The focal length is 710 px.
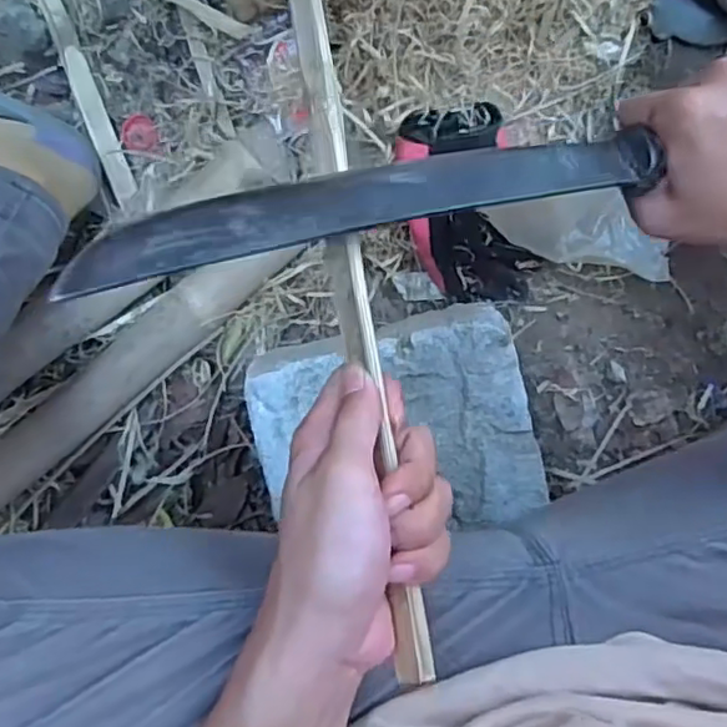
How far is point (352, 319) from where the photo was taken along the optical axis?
1.102ft

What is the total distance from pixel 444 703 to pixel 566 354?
34.0 cm

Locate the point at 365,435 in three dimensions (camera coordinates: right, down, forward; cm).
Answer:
(0.1, 2.9, 31.0)

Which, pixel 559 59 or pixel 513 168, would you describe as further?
pixel 559 59

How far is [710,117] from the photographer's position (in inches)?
12.54

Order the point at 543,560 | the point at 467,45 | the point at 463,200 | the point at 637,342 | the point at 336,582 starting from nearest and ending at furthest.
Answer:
1. the point at 336,582
2. the point at 463,200
3. the point at 543,560
4. the point at 467,45
5. the point at 637,342

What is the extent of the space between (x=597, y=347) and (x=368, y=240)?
0.215 meters

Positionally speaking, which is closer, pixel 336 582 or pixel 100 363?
pixel 336 582

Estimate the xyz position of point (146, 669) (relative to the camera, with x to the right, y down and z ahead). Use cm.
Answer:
(-8.8, 12.1, 30.7)

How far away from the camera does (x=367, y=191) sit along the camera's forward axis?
1.058ft

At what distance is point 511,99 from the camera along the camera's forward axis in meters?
0.562

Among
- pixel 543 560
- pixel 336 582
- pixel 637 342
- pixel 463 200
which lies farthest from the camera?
pixel 637 342

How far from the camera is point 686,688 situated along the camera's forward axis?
32.1 centimetres

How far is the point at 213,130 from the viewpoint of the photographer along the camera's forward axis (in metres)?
0.585

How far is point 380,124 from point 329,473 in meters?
0.338

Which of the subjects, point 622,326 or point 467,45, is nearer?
point 467,45

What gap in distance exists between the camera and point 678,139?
0.332m

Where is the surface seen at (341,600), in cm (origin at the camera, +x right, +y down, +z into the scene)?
(-0.9, 8.8, 28.5)

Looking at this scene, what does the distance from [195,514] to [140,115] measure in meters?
0.357

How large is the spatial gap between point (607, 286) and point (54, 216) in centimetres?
44.8

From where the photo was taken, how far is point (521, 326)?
608mm

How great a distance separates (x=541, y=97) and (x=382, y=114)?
0.142 m

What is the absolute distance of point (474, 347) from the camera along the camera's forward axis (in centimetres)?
50.0
